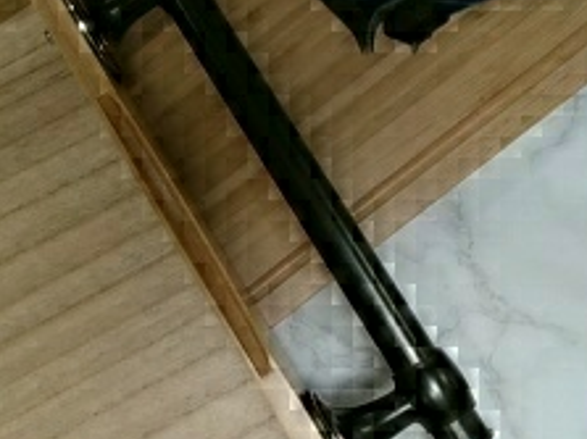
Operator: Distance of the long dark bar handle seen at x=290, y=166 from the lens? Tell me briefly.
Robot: Looks like 36.8 centimeters.
